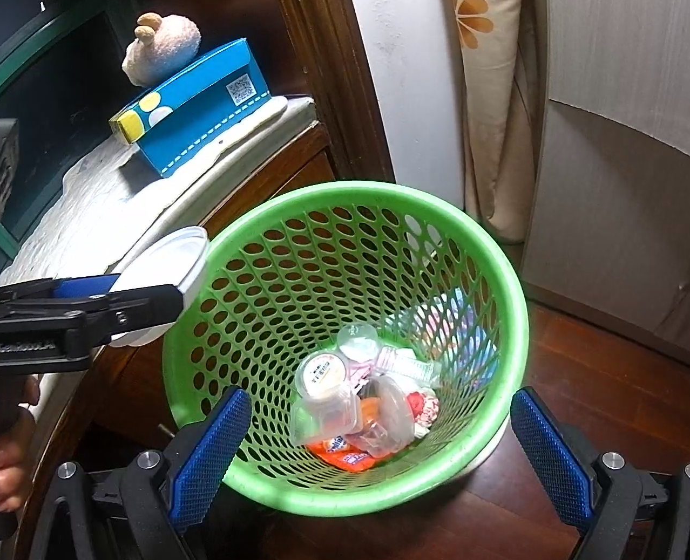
350 millimeters — is the basket at [507, 293] closer than that to the camera? If something is missing from the image, reply 'not visible'.
yes
